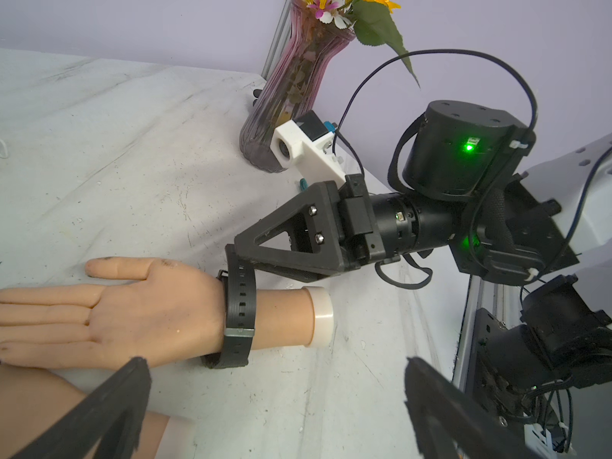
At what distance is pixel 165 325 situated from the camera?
6.86 inches

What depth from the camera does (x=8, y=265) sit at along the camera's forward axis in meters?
0.181

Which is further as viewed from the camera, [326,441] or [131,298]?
[326,441]

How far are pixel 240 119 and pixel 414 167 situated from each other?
16.03 inches

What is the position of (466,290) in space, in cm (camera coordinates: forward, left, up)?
(51.8, -29.8, -10.6)

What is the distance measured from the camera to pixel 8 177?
21.9 centimetres

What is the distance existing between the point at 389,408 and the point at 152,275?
26.5 cm

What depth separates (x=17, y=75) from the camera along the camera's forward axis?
298 mm

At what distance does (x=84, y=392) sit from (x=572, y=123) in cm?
80.9

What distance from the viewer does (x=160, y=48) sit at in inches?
19.38

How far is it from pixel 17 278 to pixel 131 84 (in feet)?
1.170

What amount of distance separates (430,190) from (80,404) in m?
0.230

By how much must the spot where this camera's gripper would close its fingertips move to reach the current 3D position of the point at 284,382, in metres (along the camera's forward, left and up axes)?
(0.143, 0.011, -0.083)

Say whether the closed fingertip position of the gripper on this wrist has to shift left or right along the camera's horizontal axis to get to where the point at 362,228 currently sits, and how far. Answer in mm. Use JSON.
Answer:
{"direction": "right", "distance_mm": 48}

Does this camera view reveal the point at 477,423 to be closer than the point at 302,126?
Yes

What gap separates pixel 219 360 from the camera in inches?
7.76

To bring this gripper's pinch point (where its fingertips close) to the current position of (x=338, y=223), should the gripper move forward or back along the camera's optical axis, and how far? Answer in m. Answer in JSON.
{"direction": "forward", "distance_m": 0.093}

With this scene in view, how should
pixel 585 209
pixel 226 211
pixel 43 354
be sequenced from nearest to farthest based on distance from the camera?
pixel 43 354, pixel 585 209, pixel 226 211

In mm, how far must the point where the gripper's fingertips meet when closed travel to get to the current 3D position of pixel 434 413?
50

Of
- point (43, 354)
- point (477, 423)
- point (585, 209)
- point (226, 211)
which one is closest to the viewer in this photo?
point (477, 423)

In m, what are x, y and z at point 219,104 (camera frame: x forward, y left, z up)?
(0.505, 0.178, 0.237)

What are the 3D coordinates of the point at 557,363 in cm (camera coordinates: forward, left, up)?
(32.3, -28.1, -14.1)

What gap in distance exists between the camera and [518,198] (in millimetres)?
257

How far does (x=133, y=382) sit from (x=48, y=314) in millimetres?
145

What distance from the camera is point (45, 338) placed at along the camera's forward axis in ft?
0.499

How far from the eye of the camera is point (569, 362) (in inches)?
12.36
